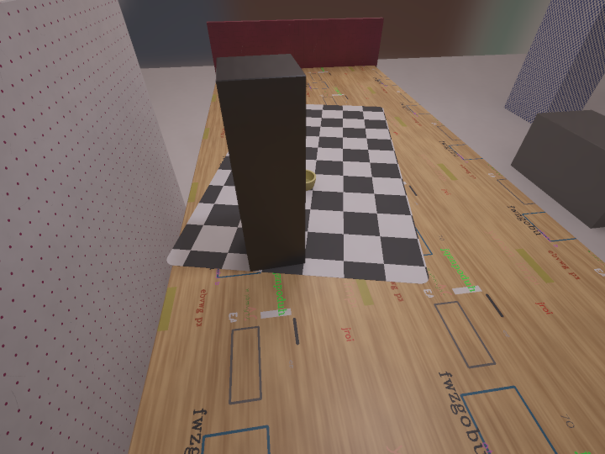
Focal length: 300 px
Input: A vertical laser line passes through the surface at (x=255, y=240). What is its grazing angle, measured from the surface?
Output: 0°
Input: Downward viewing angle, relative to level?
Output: 42°
